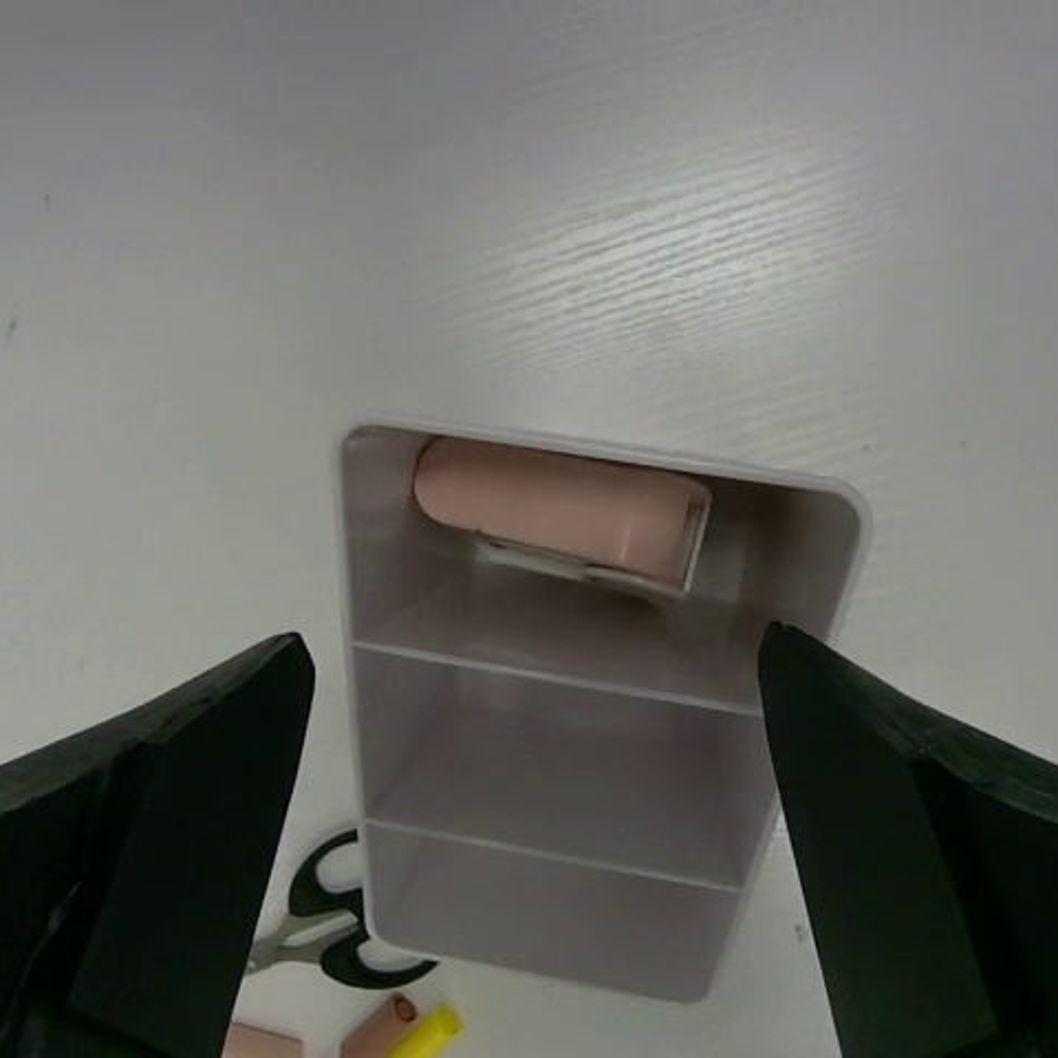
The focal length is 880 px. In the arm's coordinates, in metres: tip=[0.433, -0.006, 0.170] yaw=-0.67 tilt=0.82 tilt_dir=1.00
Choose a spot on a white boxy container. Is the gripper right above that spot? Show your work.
White boxy container: at (567, 781)
Spot straight below the gripper: (593, 567)
Offset right in the image ~ -0.004 m
Offset up in the image ~ -0.055 m
Image right, in the arm's axes = (cos(yaw), sin(yaw)) = (cos(-0.67), sin(-0.67)) = (0.784, -0.621)
Image up, in the arm's axes = (-sin(yaw), cos(yaw)) = (0.621, 0.784)
Move = offset right * image right + offset up * image up = -0.004 * (0.784, -0.621) + (-0.055) * (0.621, 0.784) = (-0.037, -0.041) m
Goal = tip + move = (0.433, -0.006) + (-0.037, -0.041) = (0.396, -0.047) m
Length of the move = sqrt((-0.037)**2 + (-0.041)**2) = 0.055 m
Lined up (within 0.02 m)? 0.055 >= 0.02, so no
